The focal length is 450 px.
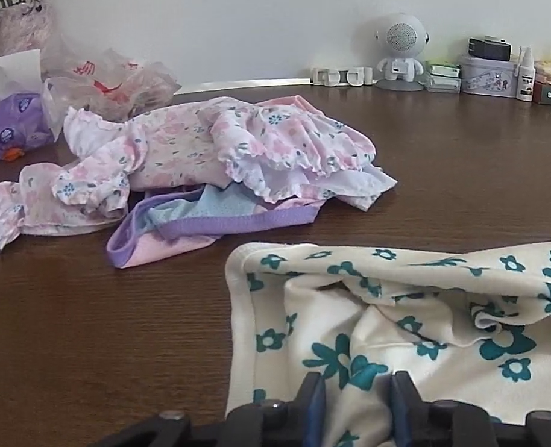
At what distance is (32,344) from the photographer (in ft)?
0.706

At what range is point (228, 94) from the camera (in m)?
0.728

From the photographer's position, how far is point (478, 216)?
0.296 meters

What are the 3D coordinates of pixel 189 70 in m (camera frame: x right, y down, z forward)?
(-0.165, -0.282, 0.786)

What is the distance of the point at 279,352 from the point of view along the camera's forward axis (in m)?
0.183

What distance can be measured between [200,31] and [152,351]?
27.05 inches

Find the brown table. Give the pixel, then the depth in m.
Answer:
(477, 158), 0.404 m

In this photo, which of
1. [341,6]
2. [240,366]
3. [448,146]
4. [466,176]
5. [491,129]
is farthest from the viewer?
[341,6]

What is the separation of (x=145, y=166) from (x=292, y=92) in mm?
407

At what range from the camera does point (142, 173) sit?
35.1 cm

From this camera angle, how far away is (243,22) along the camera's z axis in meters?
0.742

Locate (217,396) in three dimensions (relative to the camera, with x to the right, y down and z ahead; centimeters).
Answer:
(-2.6, 7.0, 17.6)

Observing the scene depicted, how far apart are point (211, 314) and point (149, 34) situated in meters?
0.695

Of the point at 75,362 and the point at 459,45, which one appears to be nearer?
the point at 75,362

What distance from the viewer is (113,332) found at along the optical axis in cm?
21.9

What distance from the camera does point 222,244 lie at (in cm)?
28.7

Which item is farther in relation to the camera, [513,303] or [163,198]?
[163,198]

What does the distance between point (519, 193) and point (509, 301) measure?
0.654 ft
